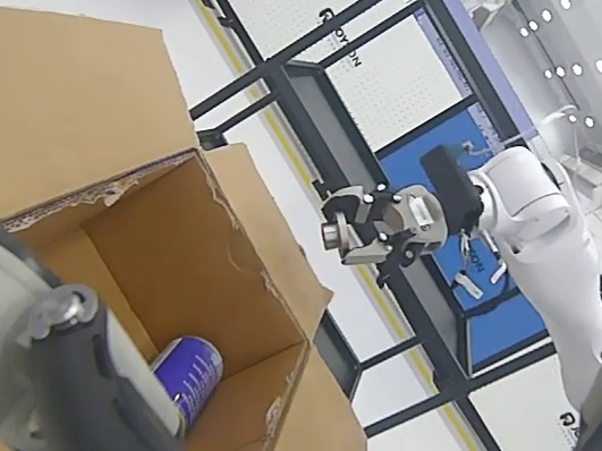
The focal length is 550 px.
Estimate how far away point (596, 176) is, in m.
6.362
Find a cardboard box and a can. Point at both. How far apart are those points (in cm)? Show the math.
Cardboard box: at (68, 120), depth: about 34.9 cm
Can: at (188, 369), depth: about 50.0 cm
Offset in the image plane: about 22.3 cm
Depth offset = 50.0 - 34.9 = 15.1 cm
Straight-line distance = sqrt(offset in the image plane^2 + depth offset^2) = sqrt(22.3^2 + 15.1^2) = 26.9 cm
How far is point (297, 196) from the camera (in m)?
3.068
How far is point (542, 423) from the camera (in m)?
3.041
